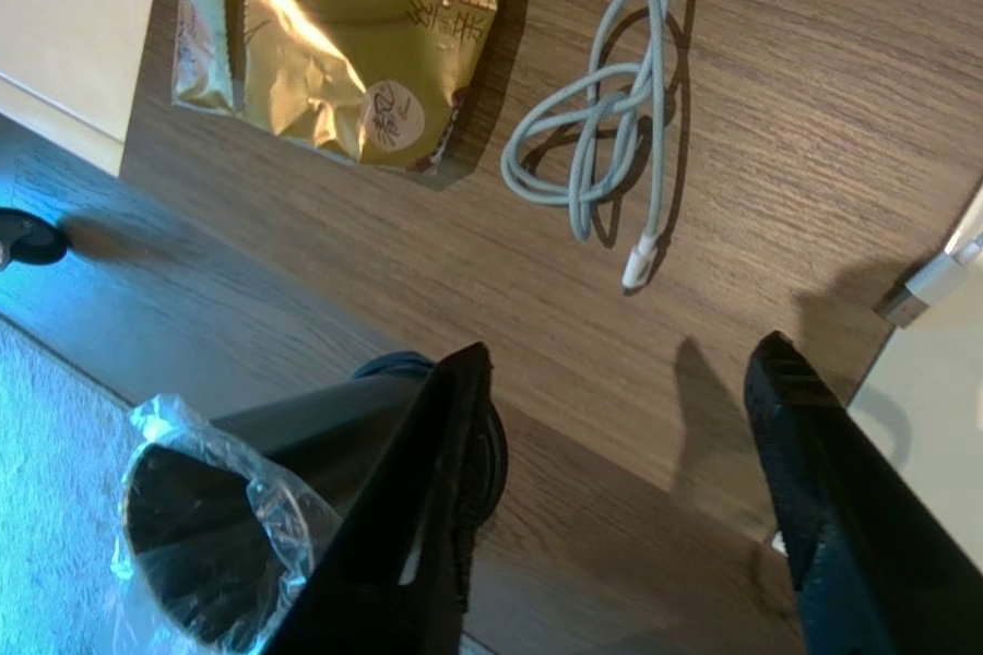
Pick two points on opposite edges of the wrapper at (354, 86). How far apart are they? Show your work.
Actual size ≈ 12.1 cm
Endpoints: (174, 86), (475, 86)
Size in the image = 475 - 174 = 301 px
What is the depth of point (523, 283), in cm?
30.5
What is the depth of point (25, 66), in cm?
37.3
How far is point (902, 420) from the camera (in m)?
0.264
